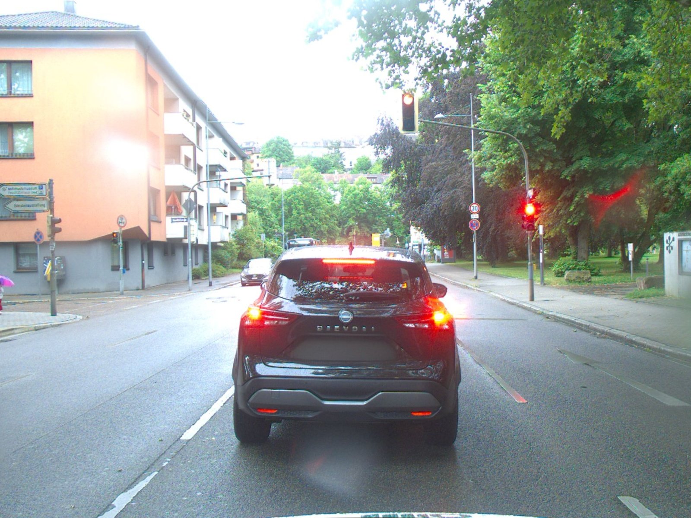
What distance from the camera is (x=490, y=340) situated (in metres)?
13.0

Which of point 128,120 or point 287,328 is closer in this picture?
point 287,328

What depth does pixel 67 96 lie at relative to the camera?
3377 centimetres

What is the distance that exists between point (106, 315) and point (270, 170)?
619 inches

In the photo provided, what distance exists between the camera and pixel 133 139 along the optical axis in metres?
33.9

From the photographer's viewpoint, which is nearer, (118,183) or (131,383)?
(131,383)

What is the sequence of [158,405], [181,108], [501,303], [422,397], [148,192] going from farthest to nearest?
[181,108] → [148,192] → [501,303] → [158,405] → [422,397]

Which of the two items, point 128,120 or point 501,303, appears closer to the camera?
point 501,303

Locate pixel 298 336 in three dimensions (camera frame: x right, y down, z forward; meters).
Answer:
(-0.35, 0.56, 5.26)

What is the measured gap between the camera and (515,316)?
18.1m

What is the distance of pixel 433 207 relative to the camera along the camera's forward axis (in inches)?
2145

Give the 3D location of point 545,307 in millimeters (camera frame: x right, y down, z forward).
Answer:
(5817, 1350, 20051)

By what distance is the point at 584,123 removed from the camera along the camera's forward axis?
104 feet

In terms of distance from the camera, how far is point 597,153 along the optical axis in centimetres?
3288

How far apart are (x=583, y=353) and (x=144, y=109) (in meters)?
28.8

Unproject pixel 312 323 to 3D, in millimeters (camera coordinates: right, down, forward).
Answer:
(-235, 443, 5065)

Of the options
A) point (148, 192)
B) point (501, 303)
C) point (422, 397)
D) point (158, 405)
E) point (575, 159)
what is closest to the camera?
point (422, 397)

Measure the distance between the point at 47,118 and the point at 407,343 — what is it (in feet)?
108

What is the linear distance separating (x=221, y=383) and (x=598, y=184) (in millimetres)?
27593

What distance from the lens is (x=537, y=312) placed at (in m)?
19.2

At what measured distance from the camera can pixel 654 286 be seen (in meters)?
21.4

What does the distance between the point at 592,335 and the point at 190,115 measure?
124 ft

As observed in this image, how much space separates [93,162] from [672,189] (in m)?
26.1
